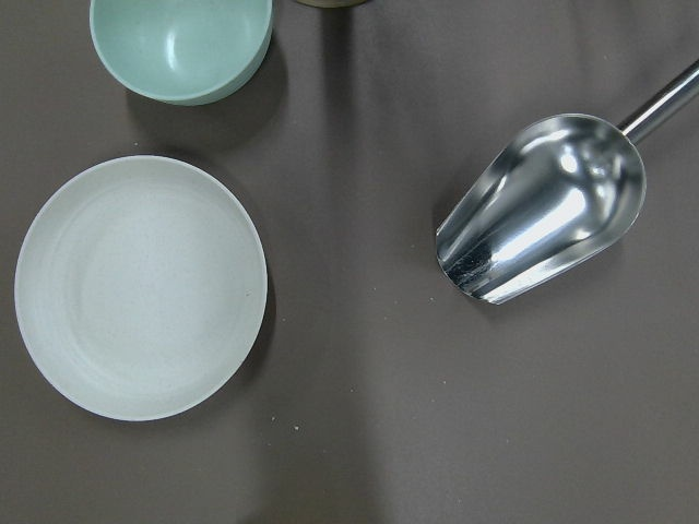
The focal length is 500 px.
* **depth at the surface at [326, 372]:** 39.0 cm
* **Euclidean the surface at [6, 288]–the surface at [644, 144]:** 52.3 cm
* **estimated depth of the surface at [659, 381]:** 36.7 cm
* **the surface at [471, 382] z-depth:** 37.9 cm
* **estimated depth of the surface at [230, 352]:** 39.2 cm
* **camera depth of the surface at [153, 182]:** 40.6 cm
